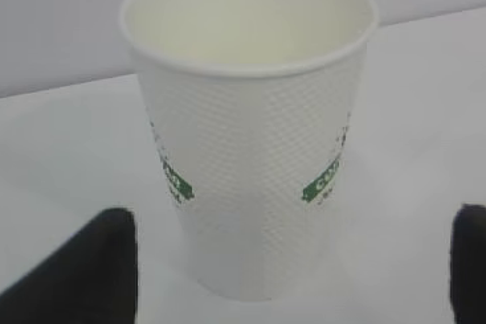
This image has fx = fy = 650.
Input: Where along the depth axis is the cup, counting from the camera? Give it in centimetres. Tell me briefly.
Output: 22 centimeters from the camera.
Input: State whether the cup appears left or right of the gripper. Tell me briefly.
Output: Left!
